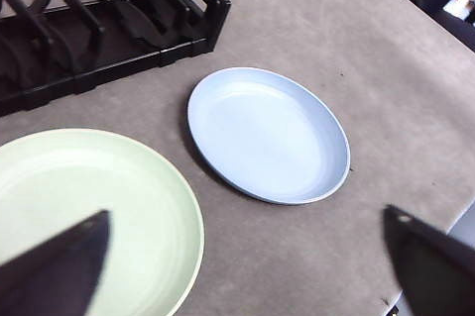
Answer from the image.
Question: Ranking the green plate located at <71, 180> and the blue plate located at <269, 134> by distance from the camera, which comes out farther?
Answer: The blue plate.

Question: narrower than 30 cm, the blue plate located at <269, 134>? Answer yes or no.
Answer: Yes.

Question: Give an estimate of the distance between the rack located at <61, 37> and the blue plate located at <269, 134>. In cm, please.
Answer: 25.4 cm.

